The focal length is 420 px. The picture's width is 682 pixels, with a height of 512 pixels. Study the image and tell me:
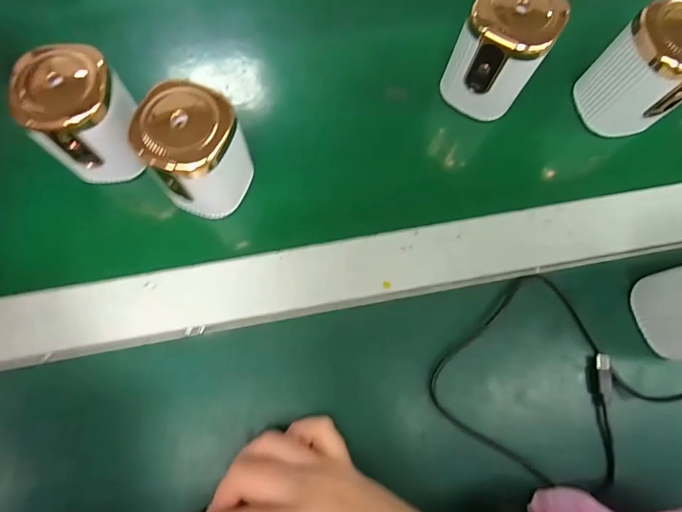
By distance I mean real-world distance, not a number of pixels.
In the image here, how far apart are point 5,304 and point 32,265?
0.18 m

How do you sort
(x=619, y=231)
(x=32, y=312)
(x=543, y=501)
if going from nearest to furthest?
(x=543, y=501) < (x=32, y=312) < (x=619, y=231)

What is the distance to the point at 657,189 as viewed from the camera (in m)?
0.30

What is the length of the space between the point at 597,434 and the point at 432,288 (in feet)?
0.42

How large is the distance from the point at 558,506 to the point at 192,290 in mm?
239

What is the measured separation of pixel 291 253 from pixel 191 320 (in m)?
0.08

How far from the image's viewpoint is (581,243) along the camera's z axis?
0.29 metres

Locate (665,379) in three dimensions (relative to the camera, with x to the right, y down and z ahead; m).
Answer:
(0.210, 0.080, 0.284)

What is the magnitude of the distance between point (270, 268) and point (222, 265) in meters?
0.03

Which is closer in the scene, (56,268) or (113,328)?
(113,328)

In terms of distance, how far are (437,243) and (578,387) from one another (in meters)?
0.12

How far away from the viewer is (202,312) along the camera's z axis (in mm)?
268

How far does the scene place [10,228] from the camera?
0.39 meters

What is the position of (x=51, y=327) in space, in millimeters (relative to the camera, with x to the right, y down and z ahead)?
(-187, 46, 262)

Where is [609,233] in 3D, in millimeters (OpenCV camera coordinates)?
(180, -15, 291)

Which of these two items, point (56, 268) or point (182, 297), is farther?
point (56, 268)

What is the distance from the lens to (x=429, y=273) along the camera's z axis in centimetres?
27.8

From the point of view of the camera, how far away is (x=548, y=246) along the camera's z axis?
28.7cm

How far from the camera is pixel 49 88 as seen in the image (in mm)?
226

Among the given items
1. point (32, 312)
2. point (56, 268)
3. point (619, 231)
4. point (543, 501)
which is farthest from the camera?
point (56, 268)

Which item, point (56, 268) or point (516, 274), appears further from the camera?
point (56, 268)

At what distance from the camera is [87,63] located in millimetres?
230

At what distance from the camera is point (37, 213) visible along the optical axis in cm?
40.4
